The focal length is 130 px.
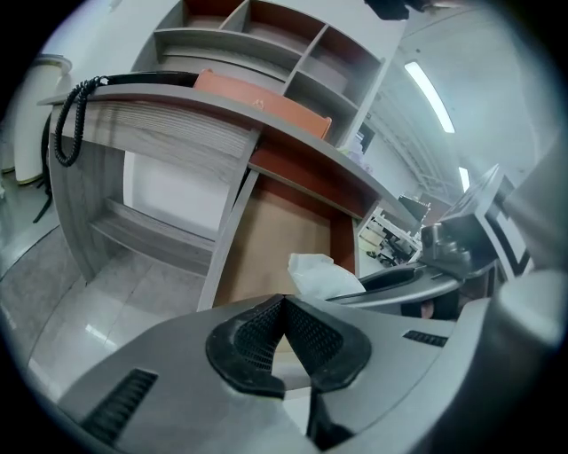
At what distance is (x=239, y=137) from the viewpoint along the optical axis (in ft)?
0.44

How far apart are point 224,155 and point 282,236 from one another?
0.473 ft

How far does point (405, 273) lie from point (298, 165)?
0.590ft

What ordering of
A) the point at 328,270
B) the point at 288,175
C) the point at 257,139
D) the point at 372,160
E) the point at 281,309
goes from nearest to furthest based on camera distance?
the point at 281,309, the point at 328,270, the point at 257,139, the point at 288,175, the point at 372,160

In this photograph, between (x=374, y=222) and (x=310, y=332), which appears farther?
(x=374, y=222)

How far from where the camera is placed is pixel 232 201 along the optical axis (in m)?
0.17

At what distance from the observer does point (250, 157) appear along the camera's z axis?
5.98 inches

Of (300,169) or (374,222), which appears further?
(374,222)

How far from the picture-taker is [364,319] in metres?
0.05

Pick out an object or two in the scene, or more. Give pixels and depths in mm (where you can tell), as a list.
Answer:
- drawer (279, 236): 212 mm
- wad (321, 273): 117 mm
- black coiled cable (59, 129)

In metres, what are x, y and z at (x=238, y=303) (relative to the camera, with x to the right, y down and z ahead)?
(-0.033, 0.056, 0.085)

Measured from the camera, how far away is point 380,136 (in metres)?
2.69

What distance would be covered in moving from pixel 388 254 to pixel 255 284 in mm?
3320

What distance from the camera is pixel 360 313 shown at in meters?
0.06

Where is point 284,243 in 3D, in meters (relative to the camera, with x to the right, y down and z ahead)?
(0.000, 0.028, 0.212)

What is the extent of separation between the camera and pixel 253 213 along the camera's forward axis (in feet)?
0.67

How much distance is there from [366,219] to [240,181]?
0.22 m

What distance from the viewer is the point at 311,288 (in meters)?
0.11
